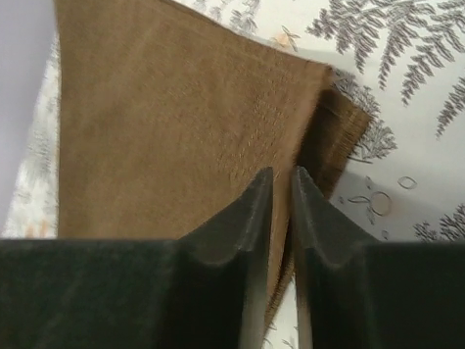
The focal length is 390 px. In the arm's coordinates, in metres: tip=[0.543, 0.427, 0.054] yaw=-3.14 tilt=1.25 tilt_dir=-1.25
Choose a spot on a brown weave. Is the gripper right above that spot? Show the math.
Brown weave: at (179, 105)
Going straight down, the gripper lands at: (322, 181)
Gap right in the picture ≈ -0.111 m
Gap up in the picture ≈ 0.056 m
Picture right, in the arm's axes = (cos(yaw), sin(yaw)) = (cos(-3.14), sin(-3.14)) = (-1.000, -0.002)
Picture up, in the arm's axes = (-sin(yaw), cos(yaw)) = (0.002, -1.000)
Move = gap right × picture right + gap up × picture up = -0.111 × (-1.000, -0.002) + 0.056 × (0.002, -1.000) = (0.111, -0.056) m
Target = tip + move = (0.543, 0.427) + (0.111, -0.056) = (0.654, 0.371) m
Distance to move = √(0.111² + (-0.056)²) = 0.124 m
Lined up (within 0.02 m)? 0.124 ≥ 0.02, so no
